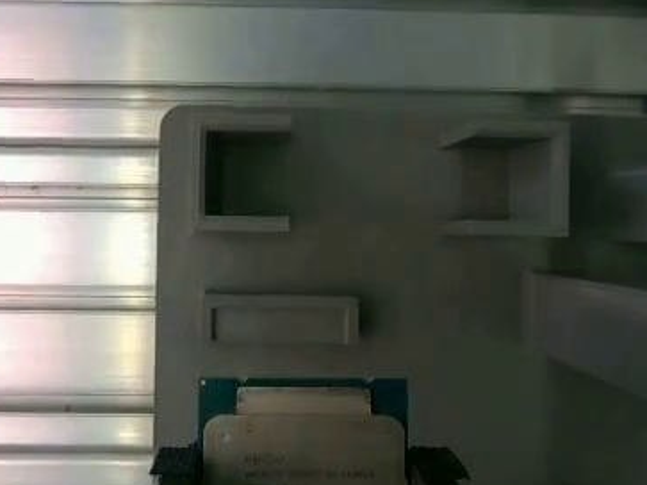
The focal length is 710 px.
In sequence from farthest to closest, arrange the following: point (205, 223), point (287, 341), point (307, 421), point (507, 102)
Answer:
point (507, 102), point (287, 341), point (205, 223), point (307, 421)

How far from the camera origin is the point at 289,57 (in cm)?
27.2

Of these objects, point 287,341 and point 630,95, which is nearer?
point 287,341

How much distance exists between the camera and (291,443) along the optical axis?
0.14 metres

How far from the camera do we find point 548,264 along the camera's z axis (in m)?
0.28

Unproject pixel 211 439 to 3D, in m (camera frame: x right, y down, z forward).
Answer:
(-0.023, 0.039, 0.142)

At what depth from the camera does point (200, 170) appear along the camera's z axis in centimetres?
22.7

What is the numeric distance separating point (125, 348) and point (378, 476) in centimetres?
15.2

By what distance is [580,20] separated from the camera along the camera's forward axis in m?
0.28

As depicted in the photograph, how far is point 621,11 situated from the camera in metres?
0.29

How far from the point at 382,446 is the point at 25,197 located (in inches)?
7.23

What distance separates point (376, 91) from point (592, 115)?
0.276 ft

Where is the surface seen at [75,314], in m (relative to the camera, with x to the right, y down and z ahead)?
(-0.096, 0.028, 0.267)

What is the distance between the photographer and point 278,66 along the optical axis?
0.27 m

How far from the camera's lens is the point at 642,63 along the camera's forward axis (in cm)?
28.9

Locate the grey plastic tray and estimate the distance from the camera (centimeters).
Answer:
[441,304], 27.7 centimeters

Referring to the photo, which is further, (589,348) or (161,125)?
(161,125)

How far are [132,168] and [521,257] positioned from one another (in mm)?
154
